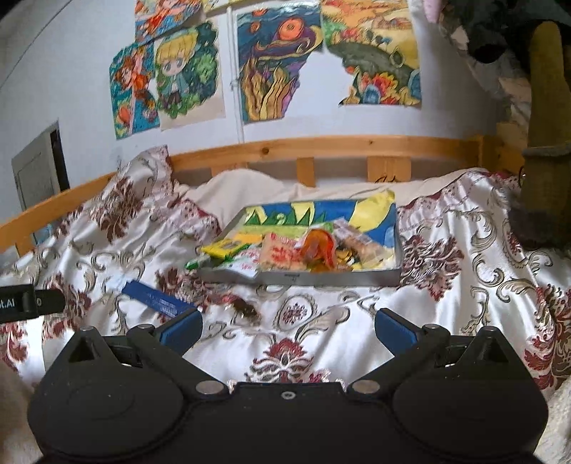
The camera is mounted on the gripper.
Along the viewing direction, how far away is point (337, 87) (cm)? It's roughly 64.3 cm from the lens.
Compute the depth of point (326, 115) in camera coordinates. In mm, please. Maybe 686 mm.
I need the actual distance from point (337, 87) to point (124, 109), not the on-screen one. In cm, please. approx 79.0 cm
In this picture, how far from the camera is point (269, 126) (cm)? Around 73.3 cm.
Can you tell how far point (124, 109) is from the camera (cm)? Around 78.7 cm.
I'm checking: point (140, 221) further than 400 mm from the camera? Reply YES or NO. YES
